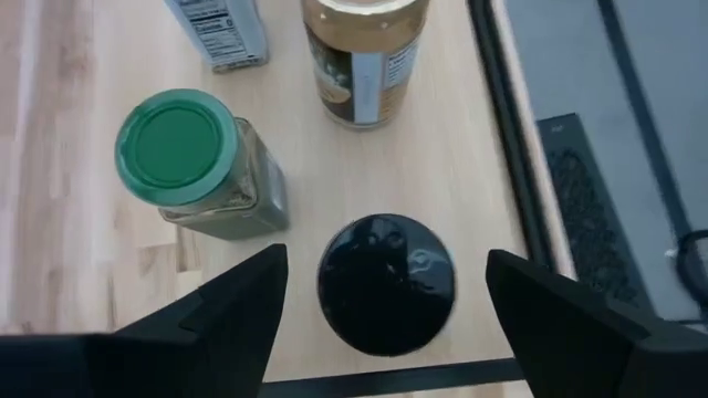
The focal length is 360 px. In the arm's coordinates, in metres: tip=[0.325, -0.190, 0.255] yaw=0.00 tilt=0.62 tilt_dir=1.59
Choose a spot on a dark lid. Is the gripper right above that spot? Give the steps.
Dark lid: pixel (387, 272)
Going straight down, the gripper lands at: (389, 262)
Offset right in the image ~ 0.000 m
Offset up in the image ~ -0.003 m
Image right, in the arm's axes = (cos(yaw), sin(yaw)) = (cos(0.00), sin(0.00)) = (1.000, 0.000)
Image up, in the arm's axes = (-sin(yaw), cos(yaw)) = (0.000, 1.000)
Move = offset right * image right + offset up * image up = 0.000 * (1.000, 0.000) + (-0.003) * (0.000, 1.000) = (0.000, -0.003) m
New position = tip + move = (0.325, -0.190) + (0.000, -0.003) = (0.325, -0.193) m
Length of the move = sqrt(0.000**2 + (-0.003)**2) = 0.003 m
Lined up (within 0.02 m)? 0.003 < 0.02, so yes
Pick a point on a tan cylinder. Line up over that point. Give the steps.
Tan cylinder: pixel (362, 31)
Going straight down, the gripper lands at: (389, 262)
Offset right in the image ~ -0.008 m
Offset up in the image ~ 0.091 m
Image right, in the arm's axes = (cos(yaw), sin(yaw)) = (cos(0.00), sin(0.00)) = (1.000, 0.000)
Image up, in the arm's axes = (-sin(yaw), cos(yaw)) = (0.000, 1.000)
Move = offset right * image right + offset up * image up = -0.008 * (1.000, 0.000) + 0.091 * (0.000, 1.000) = (-0.008, 0.091) m
New position = tip + move = (0.325, -0.190) + (-0.008, 0.091) = (0.317, -0.099) m
Length of the move = sqrt((-0.008)**2 + 0.091**2) = 0.091 m
Lined up before the move (within 0.02 m)? 0.091 >= 0.02, so no
